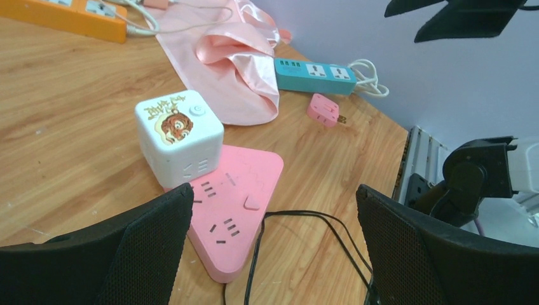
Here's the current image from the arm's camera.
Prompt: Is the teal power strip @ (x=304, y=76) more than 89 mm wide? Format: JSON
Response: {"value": false}

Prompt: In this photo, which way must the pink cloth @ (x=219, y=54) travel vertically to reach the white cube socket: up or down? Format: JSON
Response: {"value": "down"}

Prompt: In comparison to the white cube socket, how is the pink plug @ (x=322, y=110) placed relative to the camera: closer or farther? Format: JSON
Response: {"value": "farther"}

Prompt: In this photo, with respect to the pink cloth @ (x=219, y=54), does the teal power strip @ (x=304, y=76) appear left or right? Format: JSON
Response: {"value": "right"}

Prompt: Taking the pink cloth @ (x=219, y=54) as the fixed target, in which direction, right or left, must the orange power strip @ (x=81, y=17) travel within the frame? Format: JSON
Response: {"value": "right"}

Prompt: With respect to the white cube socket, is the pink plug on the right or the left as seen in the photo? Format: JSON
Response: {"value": "right"}

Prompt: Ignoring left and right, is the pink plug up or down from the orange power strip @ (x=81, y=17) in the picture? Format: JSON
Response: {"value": "down"}

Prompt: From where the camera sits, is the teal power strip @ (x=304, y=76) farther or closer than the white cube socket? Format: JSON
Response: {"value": "farther"}

